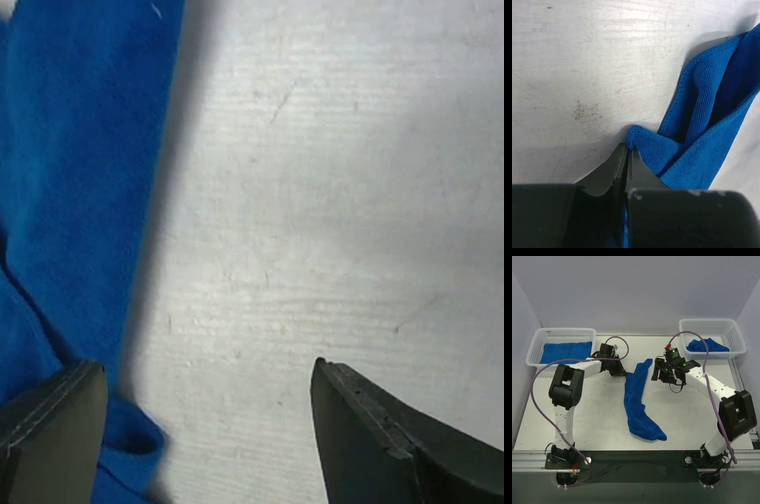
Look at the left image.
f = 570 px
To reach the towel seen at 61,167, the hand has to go left.
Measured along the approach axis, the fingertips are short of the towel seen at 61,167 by 11.1cm.
